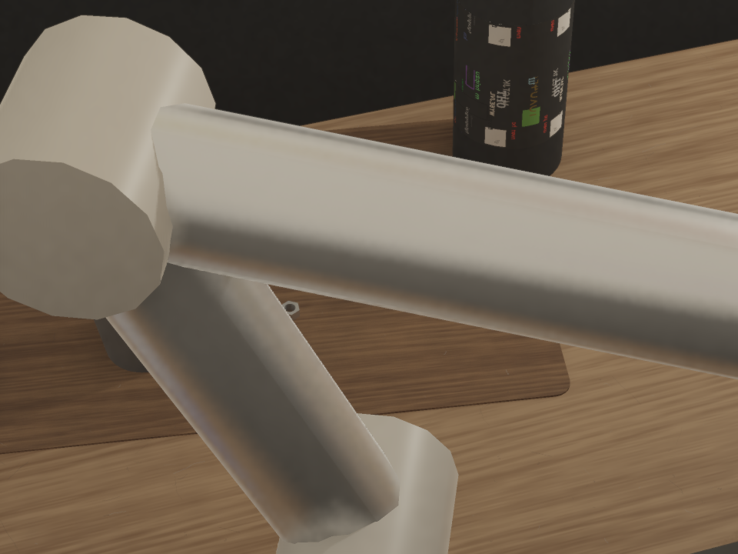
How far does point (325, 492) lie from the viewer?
0.751 meters

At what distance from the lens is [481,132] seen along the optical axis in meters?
1.216

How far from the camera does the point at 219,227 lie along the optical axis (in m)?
0.633

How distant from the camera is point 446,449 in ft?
2.726

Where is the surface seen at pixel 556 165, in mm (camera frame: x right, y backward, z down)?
(148, -1257, -89)

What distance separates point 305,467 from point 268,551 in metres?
0.282

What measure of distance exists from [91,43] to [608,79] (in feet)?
2.507

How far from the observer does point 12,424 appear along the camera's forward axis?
1084mm

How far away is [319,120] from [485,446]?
2.218ft

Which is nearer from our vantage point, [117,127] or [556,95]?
[117,127]

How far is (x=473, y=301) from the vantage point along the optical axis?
25.02 inches

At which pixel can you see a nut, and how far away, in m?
(293, 308), 1.154 m

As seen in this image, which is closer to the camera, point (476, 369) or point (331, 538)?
point (331, 538)

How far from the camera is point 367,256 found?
0.631 m

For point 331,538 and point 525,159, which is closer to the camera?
point 331,538

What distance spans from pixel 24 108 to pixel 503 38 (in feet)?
1.895

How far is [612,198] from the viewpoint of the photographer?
0.641 meters

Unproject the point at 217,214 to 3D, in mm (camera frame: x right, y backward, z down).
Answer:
(-60, -630, -25)
